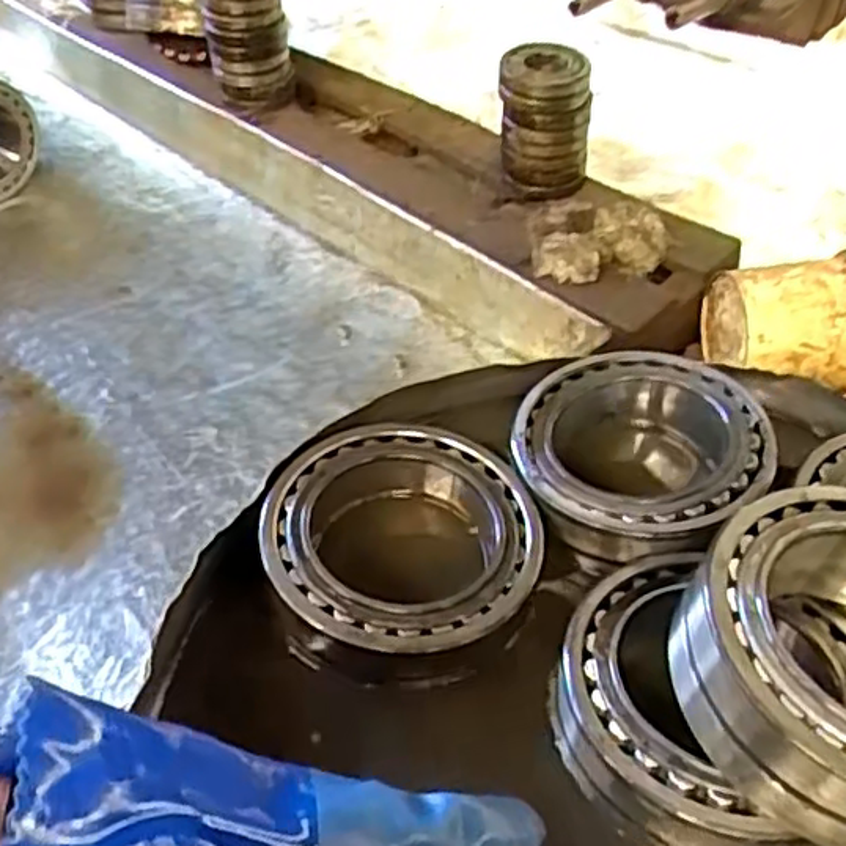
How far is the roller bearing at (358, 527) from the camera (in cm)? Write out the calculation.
Edges: (257, 537), (545, 537)
Physical size ≈ 17.6 cm
Size in the image = 545 - 257 = 288 px
Focal length ≈ 910 px
Depth = focal length × physical size / size in the image = 910 × 17.6 / 288 = 55.6 cm
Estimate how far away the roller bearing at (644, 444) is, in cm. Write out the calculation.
Edges: (510, 455), (778, 455)
Physical size ≈ 17.7 cm
Size in the image = 778 - 510 = 268 px
Depth = focal length × physical size / size in the image = 910 × 17.7 / 268 = 60.1 cm
